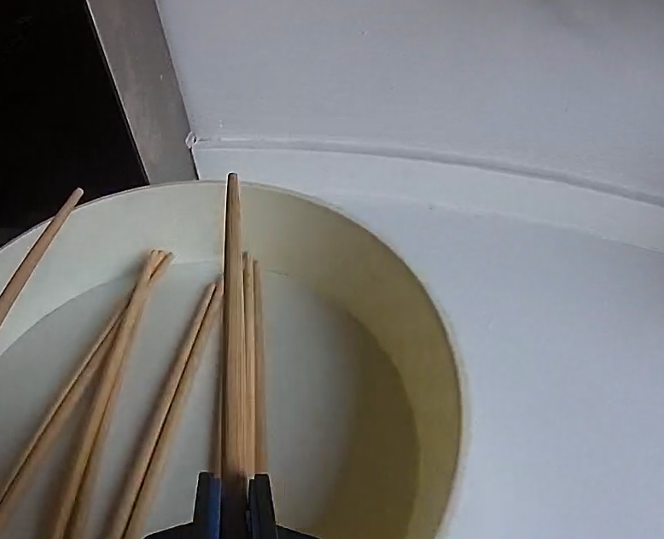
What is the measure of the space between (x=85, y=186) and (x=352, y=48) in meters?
0.220

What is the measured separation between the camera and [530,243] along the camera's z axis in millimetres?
375

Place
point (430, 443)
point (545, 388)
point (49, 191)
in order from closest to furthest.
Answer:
1. point (430, 443)
2. point (545, 388)
3. point (49, 191)

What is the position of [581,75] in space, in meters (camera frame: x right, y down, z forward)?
(0.176, -0.139, 0.319)

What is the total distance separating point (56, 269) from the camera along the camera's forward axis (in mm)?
299

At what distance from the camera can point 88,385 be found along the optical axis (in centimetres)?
26.0

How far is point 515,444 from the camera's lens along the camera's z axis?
10.20 inches

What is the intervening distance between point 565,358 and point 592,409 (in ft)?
0.123

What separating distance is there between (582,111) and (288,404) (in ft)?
0.940

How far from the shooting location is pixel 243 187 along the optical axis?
291mm

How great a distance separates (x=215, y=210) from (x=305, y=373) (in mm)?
111

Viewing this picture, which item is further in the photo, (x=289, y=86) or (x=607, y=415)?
(x=289, y=86)

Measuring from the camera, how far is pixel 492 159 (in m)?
0.381

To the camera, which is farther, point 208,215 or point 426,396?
point 208,215

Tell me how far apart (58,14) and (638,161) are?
15.95 inches

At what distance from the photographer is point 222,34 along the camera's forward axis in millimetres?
355

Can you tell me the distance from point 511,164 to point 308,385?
0.778 ft

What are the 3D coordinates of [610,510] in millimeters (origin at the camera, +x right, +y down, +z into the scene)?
(154, 115, 229)

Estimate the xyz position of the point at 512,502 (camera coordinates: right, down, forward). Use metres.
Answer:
(0.096, 0.111, 0.236)

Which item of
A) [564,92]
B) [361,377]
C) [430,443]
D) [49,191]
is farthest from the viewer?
[49,191]

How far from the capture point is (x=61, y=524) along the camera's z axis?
197mm

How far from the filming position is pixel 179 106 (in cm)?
39.3

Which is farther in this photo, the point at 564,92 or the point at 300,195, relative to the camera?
the point at 564,92
